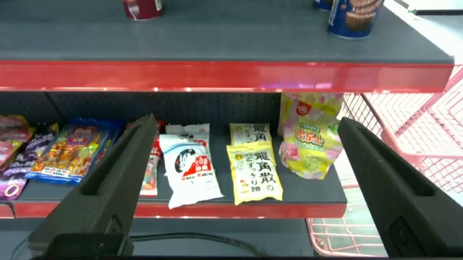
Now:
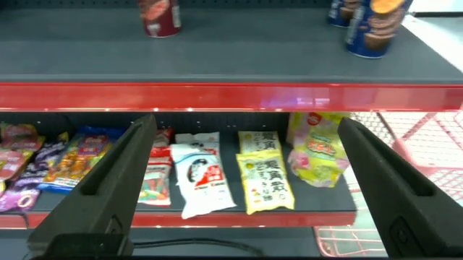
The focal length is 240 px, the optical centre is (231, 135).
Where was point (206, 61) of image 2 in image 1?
[183, 41]
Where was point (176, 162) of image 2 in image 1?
[164, 152]
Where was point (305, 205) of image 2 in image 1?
[293, 196]
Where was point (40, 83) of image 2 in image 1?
[12, 61]
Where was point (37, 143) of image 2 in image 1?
[28, 134]
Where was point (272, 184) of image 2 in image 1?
[261, 175]
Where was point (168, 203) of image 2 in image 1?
[155, 193]
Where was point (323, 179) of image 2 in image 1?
[312, 170]
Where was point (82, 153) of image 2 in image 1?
[71, 143]
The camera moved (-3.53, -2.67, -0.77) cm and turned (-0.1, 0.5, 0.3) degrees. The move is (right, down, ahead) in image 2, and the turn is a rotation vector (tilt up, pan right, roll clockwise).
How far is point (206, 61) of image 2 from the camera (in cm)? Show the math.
In image 1: (183, 41)
Lens distortion: small
Without the rotation = (183, 41) rotated by (0.1, -0.5, -0.3) degrees = (180, 41)
Parallax in x = 180 − 206 = -26 px
Pixels from centre = 180 − 231 = -51 px
Depth = (focal length × move right − pixels from centre × move ahead) ÷ parallax = (240 × (-3.53) − (-51) × (-0.77)) ÷ (-26) = (-847.2 − 39.27) ÷ (-26) = -886.47 ÷ (-26) = 34.1 cm
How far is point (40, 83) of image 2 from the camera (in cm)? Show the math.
In image 1: (12, 61)
Lens distortion: small
Without the rotation = (12, 61) rotated by (0.1, -0.5, -0.3) degrees = (8, 61)
Parallax in x = 8 − 40 = -32 px
Pixels from centre = 8 − 231 = -223 px
Depth = (focal length × move right − pixels from centre × move ahead) ÷ parallax = (240 × (-3.53) − (-223) × (-0.77)) ÷ (-32) = (-847.2 − 171.71) ÷ (-32) = -1018.91 ÷ (-32) = 31.8 cm
